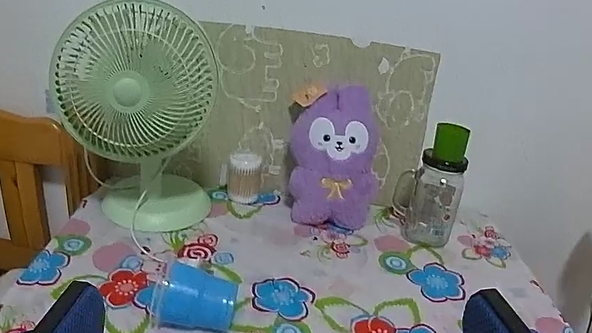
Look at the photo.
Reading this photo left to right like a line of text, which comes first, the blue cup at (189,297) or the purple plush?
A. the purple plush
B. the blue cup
B
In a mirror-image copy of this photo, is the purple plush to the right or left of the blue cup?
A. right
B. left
B
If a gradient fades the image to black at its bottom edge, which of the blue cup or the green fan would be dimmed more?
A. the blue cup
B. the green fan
A
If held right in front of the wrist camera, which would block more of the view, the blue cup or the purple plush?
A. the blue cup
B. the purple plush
B
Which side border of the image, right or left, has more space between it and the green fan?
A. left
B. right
B
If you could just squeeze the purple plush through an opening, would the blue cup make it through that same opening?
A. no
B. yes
B
